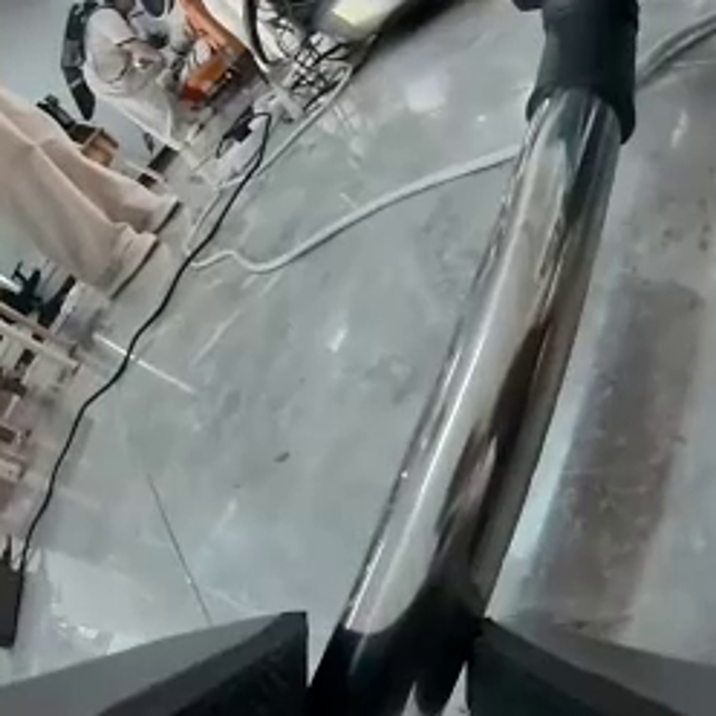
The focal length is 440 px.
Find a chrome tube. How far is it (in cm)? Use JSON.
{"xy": [394, 656], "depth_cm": 8.7}
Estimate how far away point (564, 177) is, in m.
0.103
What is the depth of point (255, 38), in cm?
52.8
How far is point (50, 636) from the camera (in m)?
0.363
